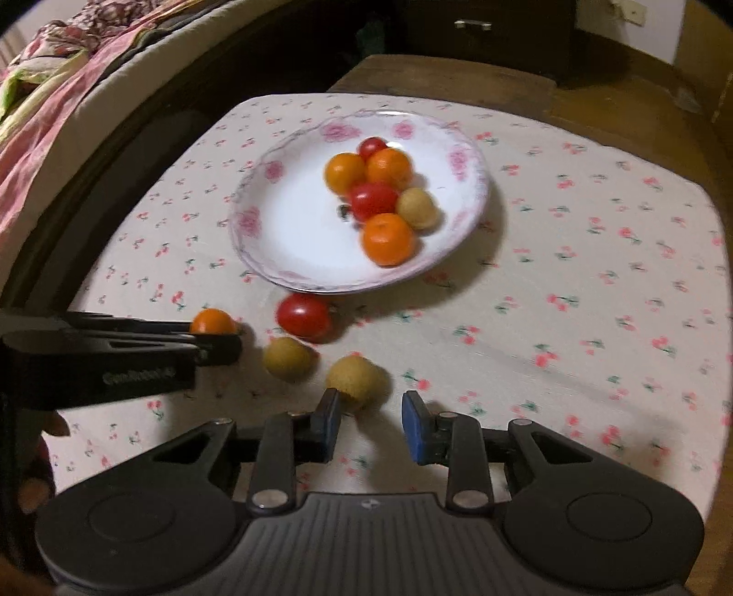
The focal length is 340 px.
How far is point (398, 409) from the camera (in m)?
0.186
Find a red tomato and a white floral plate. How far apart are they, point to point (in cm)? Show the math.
Red tomato: at (370, 199), depth ~ 21.3 cm
White floral plate: at (288, 230), depth ~ 24.6 cm
Offset across the image ~ 6.2 cm
Depth offset = 24.6 - 21.3 = 3.3 cm
Total distance = sqrt(offset across the image**2 + depth offset**2) = sqrt(6.2**2 + 3.3**2) = 7.0 cm
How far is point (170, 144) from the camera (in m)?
0.363
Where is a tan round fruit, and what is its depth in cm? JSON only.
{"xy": [418, 210], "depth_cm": 20.5}
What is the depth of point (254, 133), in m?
0.338
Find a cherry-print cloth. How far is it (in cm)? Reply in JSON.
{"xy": [581, 313], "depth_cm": 18.6}
